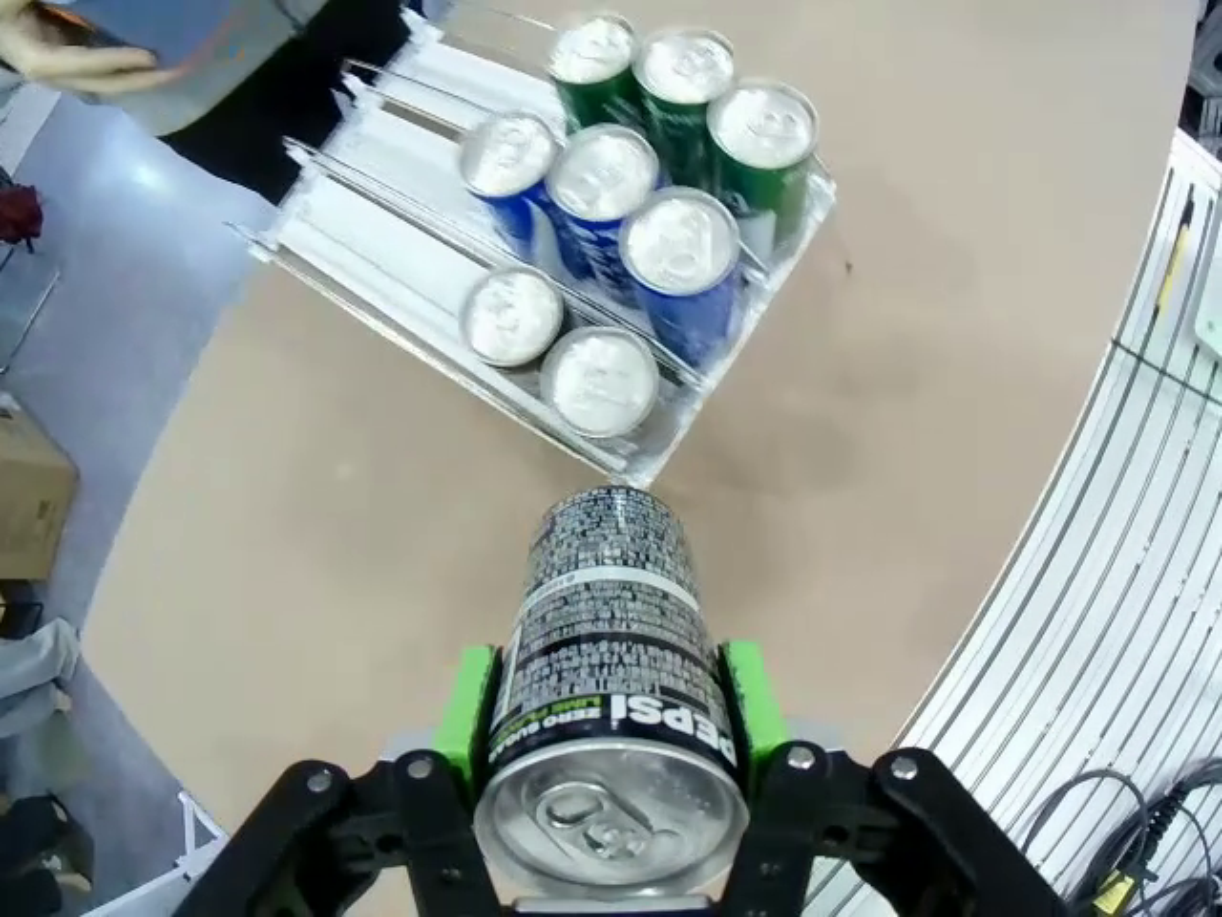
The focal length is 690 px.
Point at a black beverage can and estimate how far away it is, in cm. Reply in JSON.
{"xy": [608, 640], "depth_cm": 12.6}
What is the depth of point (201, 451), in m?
0.493
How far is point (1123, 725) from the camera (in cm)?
46.6
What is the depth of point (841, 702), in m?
0.395
